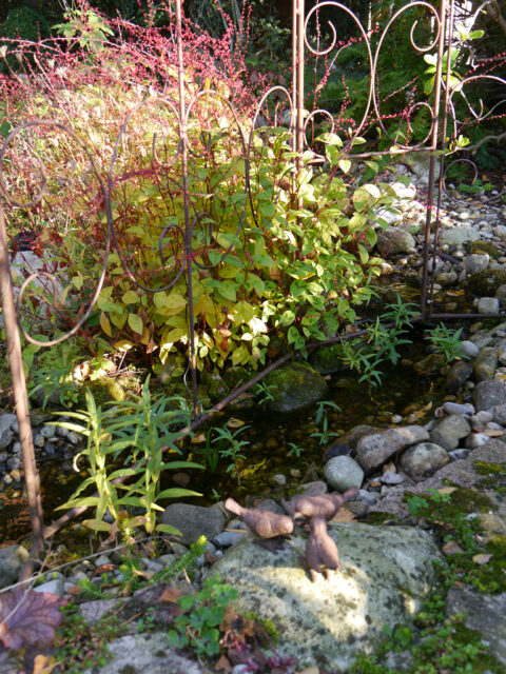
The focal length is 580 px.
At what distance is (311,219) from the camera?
10.5 ft

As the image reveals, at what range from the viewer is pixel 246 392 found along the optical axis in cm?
349

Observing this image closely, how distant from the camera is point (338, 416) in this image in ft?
10.9

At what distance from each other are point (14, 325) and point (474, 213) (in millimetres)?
5258

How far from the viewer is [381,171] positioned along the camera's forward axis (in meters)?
6.56

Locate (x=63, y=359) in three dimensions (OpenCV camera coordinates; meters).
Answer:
(-1.02, 0.12, 3.11)

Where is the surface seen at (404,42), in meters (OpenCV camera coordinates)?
(1.83, -3.56, 6.99)

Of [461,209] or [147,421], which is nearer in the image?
[147,421]

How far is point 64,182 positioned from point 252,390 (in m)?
1.61

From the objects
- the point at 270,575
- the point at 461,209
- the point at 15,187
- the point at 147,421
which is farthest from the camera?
the point at 461,209

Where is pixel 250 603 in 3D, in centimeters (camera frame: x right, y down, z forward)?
(-1, 78, 169)

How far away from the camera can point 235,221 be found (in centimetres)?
311

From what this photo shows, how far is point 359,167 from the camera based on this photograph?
6.91 m

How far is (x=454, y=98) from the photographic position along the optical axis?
6.87 m

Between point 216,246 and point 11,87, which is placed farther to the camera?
point 11,87

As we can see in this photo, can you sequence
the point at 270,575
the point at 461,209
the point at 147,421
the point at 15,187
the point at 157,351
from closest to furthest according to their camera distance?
the point at 270,575
the point at 147,421
the point at 157,351
the point at 15,187
the point at 461,209

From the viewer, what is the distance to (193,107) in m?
3.07

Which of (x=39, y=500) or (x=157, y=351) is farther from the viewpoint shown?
(x=157, y=351)

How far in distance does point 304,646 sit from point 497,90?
275 inches

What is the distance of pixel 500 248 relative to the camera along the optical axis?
5.24 m

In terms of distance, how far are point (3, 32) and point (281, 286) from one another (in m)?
7.74

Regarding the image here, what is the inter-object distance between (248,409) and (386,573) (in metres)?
1.72

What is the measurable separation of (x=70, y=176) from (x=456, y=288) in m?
3.11
